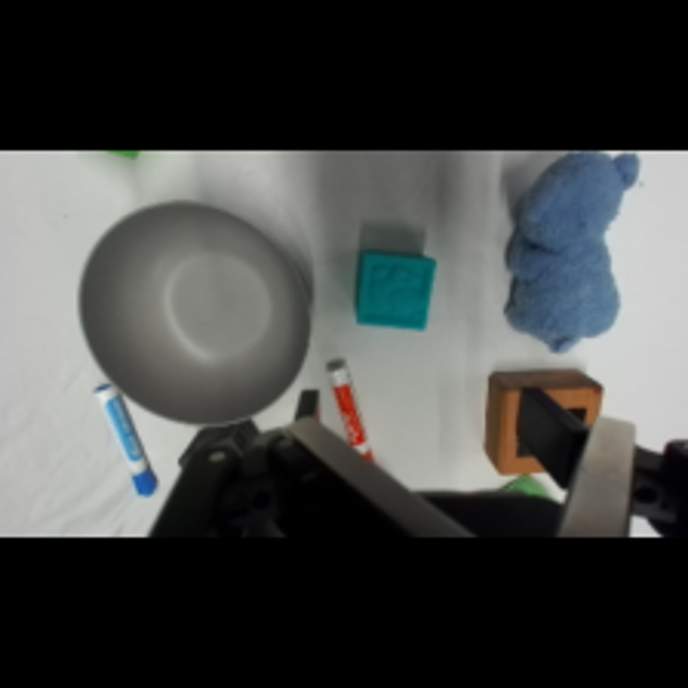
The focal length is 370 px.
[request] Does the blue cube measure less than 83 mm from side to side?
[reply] yes
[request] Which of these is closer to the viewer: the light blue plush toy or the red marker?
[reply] light blue plush toy
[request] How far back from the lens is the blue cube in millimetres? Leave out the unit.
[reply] 287
